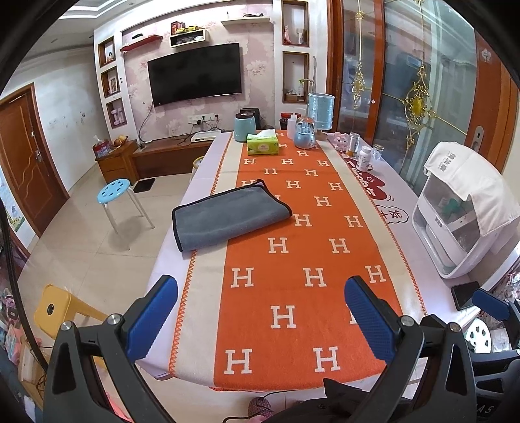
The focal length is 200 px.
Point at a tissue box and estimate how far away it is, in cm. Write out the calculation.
Position in the image: (264, 143)
Edge pixels: (246, 142), (278, 141)
Apparent size = sqrt((278 - 246)**2 + (142 - 141)**2) = 32 px
Physical size ~ 13.3 cm
Distance from the camera = focal length * physical size / apparent size = 200 * 13.3 / 32 = 83.1 cm
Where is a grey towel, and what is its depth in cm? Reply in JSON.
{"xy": [223, 216], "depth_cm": 52.3}
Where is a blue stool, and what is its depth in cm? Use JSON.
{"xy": [114, 190], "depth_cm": 122.9}
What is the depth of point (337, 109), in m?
1.488
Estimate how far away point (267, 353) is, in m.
0.286
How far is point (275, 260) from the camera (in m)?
0.434
